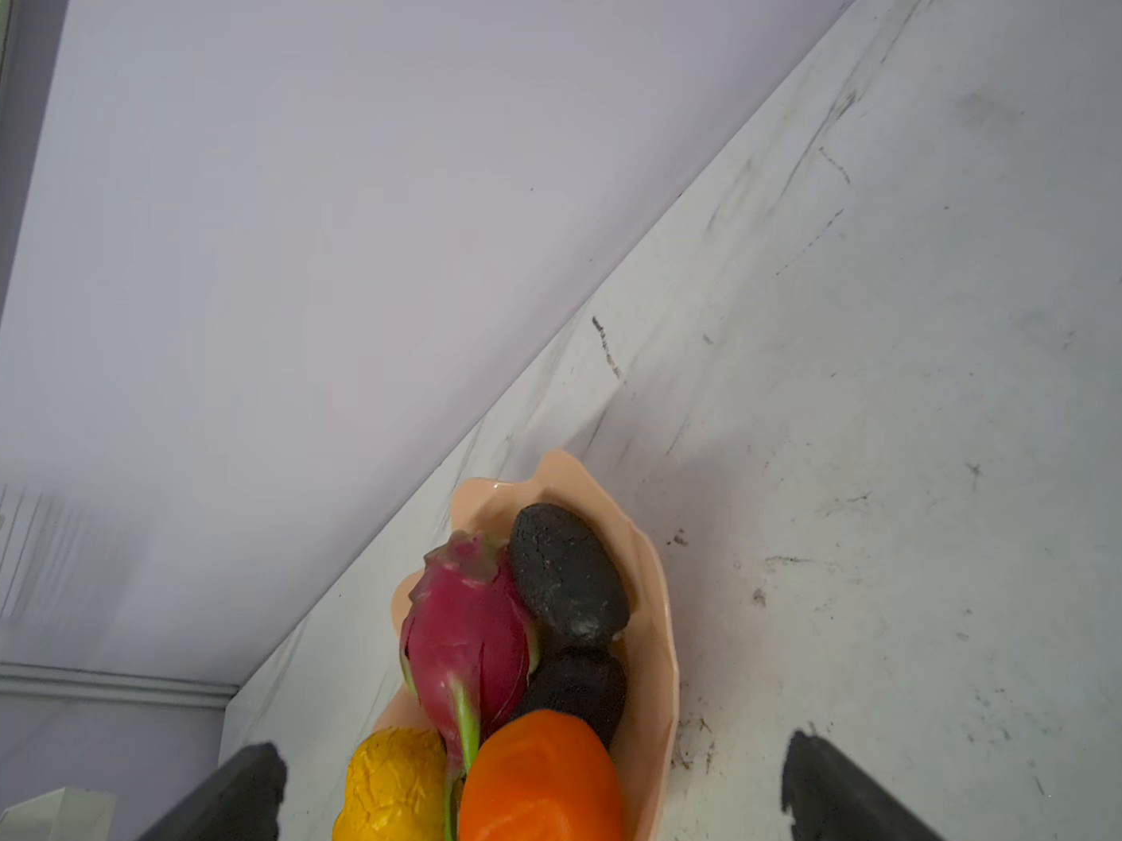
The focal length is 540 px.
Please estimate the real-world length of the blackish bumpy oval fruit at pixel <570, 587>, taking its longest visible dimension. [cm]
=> 8.5 cm, roughly.
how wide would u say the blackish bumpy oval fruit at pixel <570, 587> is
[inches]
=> It measures about 2.1 in.
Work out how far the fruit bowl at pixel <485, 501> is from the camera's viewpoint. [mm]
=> Looks like 377 mm.
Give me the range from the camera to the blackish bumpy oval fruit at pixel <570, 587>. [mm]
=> Close to 282 mm.
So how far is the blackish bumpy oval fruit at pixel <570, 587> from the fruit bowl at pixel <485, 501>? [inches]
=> My estimate is 4.5 in.
